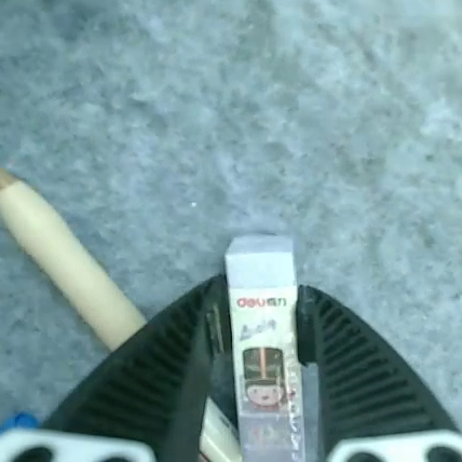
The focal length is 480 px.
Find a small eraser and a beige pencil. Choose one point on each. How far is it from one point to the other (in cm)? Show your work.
Small eraser: pixel (259, 261), depth ~ 10.8 cm
Beige pencil: pixel (39, 229), depth ~ 11.3 cm
Offset in the image plane ~ 5.2 cm
Depth offset = 11.3 - 10.8 = 0.5 cm
Total distance = sqrt(offset in the image plane**2 + depth offset**2) = sqrt(5.2**2 + 0.5**2) = 5.2 cm
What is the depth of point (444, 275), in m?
0.13
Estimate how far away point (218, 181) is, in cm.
12.0
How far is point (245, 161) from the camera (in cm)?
11.9
